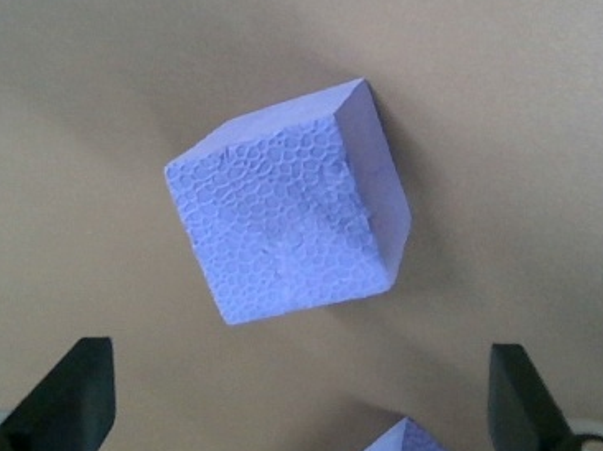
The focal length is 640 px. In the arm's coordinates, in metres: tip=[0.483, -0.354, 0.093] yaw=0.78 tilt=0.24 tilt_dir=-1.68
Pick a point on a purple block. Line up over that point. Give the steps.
Purple block: at (289, 196)
Going straight down, the gripper lands at: (332, 303)
Offset right in the image ≈ -0.013 m
Offset up in the image ≈ 0.035 m
Image right, in the arm's axes = (cos(yaw), sin(yaw)) = (cos(0.78), sin(0.78)) = (0.711, 0.703)
Image up, in the arm's axes = (-sin(yaw), cos(yaw)) = (-0.703, 0.711)
Move = offset right × image right + offset up × image up = -0.013 × (0.711, 0.703) + 0.035 × (-0.703, 0.711) = (-0.034, 0.016) m
Goal = tip + move = (0.483, -0.354) + (-0.034, 0.016) = (0.449, -0.338) m
Length of the move = √((-0.034)² + 0.016²) = 0.038 m
Lined up before moving (within 0.02 m)? 0.038 ≥ 0.02, so no
